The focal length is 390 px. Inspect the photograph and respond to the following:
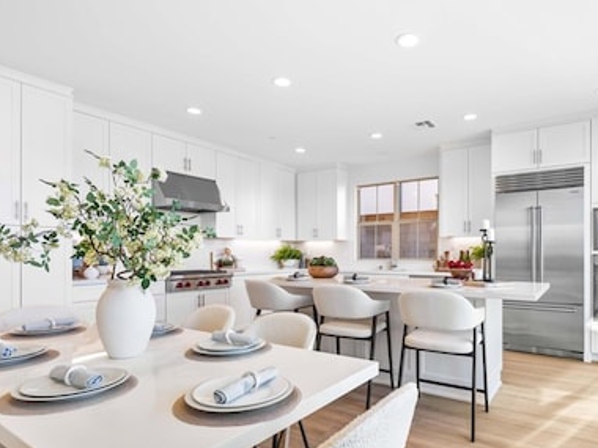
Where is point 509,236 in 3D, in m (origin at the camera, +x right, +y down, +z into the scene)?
(2.33, 0.14, 3.98)

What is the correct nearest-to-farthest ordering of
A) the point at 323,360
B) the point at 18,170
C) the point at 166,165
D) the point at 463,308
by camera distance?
the point at 323,360 → the point at 463,308 → the point at 18,170 → the point at 166,165

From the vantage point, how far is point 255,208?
581 cm

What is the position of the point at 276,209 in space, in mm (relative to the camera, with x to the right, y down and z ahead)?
(-295, -191, 6138)

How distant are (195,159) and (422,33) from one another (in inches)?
130

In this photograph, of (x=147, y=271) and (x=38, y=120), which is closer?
(x=147, y=271)

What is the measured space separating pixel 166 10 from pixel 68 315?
1821 mm

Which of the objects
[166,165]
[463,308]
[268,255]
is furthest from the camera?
[268,255]

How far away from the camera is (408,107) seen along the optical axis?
12.2 ft

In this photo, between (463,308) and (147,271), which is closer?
(147,271)

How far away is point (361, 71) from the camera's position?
119 inches

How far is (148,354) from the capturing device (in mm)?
1546

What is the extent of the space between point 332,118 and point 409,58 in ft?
4.53

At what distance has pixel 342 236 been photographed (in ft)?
20.1

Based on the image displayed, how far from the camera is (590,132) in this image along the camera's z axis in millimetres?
3595

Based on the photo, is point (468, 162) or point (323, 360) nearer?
point (323, 360)

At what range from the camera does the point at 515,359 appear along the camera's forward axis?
359cm

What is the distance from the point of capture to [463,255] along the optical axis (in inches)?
132

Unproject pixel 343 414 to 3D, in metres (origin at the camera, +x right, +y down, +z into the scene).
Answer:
(0.32, 1.33, 2.56)

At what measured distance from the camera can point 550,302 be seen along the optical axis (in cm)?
366

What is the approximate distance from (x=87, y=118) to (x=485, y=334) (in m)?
4.05

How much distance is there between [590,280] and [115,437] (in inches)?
166

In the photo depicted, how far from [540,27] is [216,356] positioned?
2.60m
